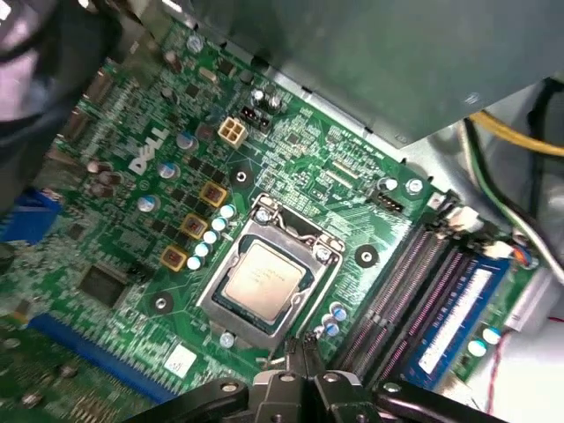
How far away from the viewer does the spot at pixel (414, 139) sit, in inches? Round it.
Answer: 7 in.
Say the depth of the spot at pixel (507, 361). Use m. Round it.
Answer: 0.19 m.
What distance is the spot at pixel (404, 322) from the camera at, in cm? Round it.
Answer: 18 cm.
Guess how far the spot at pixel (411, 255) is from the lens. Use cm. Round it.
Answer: 18 cm.
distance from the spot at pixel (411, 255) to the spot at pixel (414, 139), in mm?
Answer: 58 mm.
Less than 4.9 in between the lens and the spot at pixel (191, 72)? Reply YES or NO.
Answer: NO.
